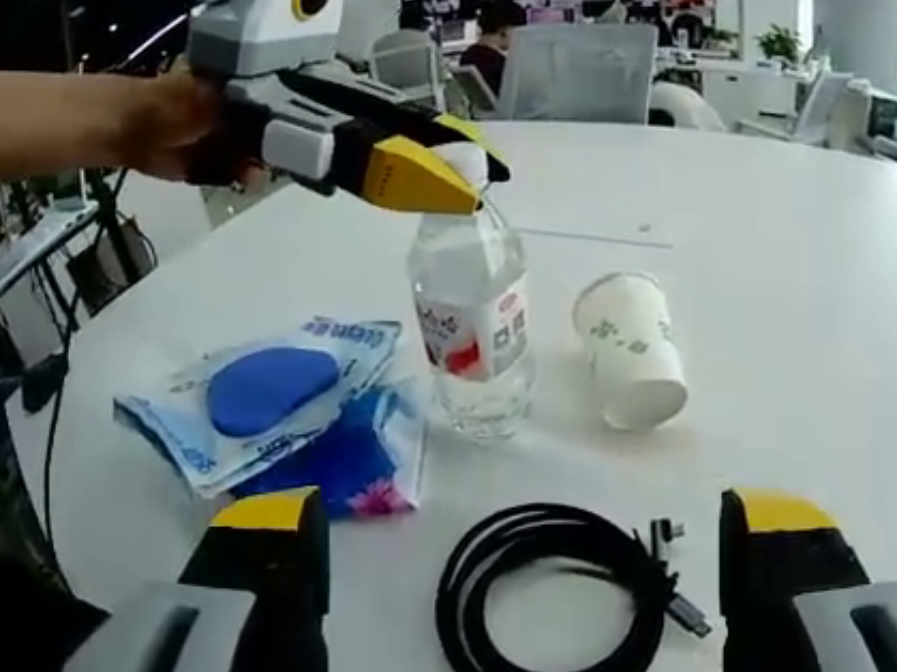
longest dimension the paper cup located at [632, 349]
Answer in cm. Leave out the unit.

10.2

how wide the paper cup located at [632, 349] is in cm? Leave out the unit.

5.3

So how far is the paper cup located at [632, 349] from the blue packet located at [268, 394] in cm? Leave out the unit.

23.3

